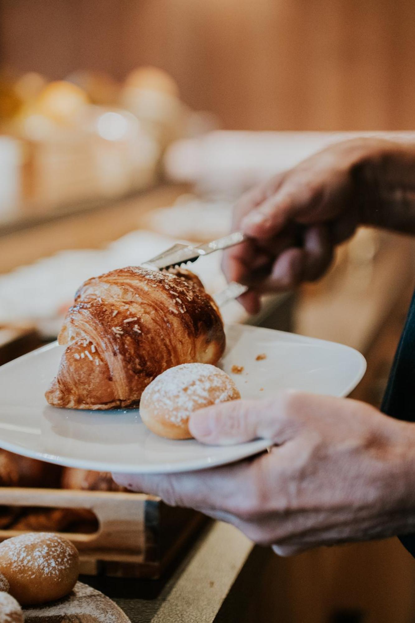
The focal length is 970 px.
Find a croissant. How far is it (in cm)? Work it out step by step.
Position in the image: (133, 335)
Opposite edges: (45, 393), (206, 292)
Size in the image = sqrt((206 - 45)**2 + (393 - 292)**2) = 190 px
Real size ~ 11.9 cm
Distance from the camera = focal length * real size / size in the image = 970 * 11.9 / 190 = 60.8 cm
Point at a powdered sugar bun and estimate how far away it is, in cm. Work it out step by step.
Position in the image: (183, 397)
Opposite edges: (142, 419), (225, 373)
Size in the image = sqrt((225 - 142)**2 + (419 - 373)**2) = 95 px
Real size ~ 5.5 cm
Distance from the camera = focal length * real size / size in the image = 970 * 5.5 / 95 = 56.2 cm
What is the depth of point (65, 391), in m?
0.588
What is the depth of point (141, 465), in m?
0.521
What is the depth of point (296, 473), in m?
0.541
